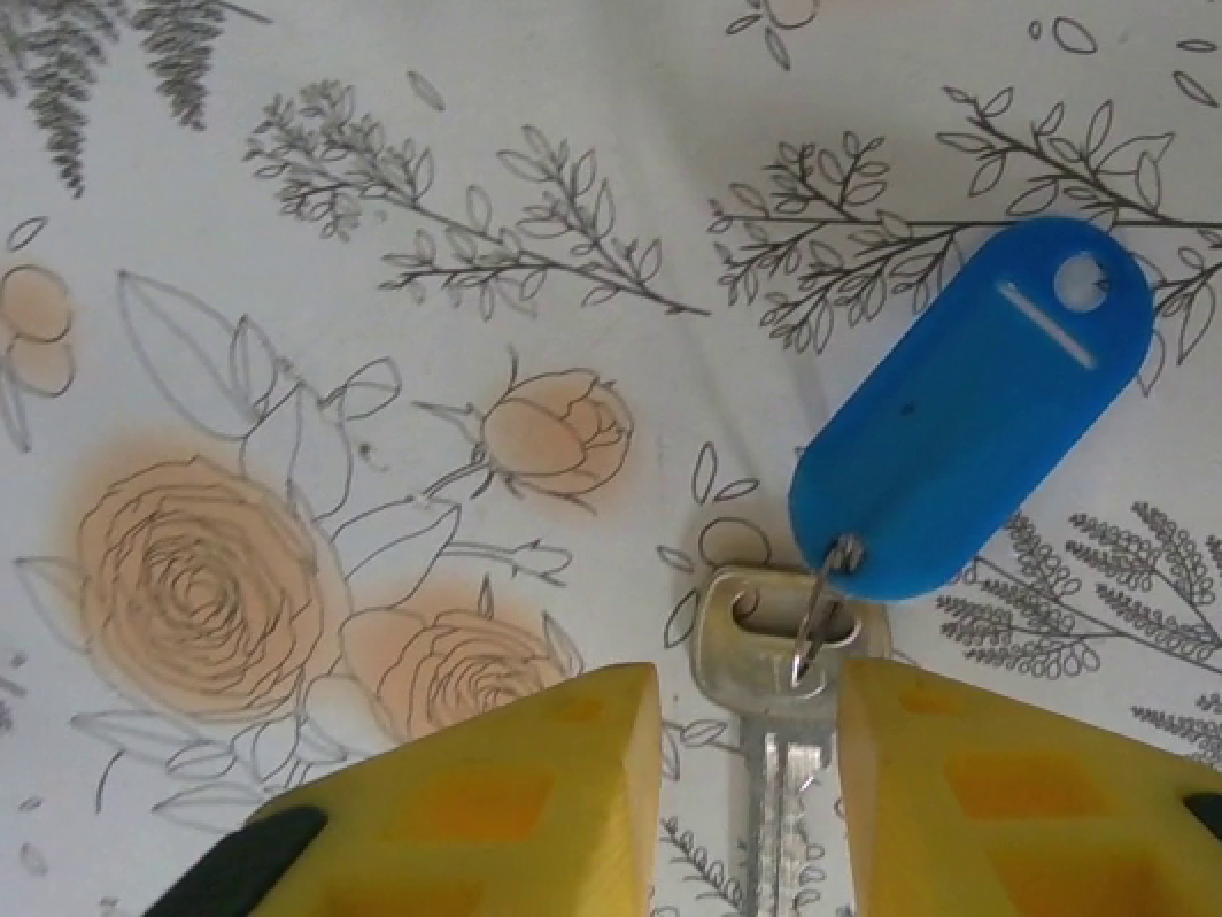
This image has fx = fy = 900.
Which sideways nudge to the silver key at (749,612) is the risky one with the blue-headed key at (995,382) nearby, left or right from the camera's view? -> Right
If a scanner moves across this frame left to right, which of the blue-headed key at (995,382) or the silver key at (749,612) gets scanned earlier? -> The silver key
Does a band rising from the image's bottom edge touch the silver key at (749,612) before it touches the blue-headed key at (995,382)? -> Yes
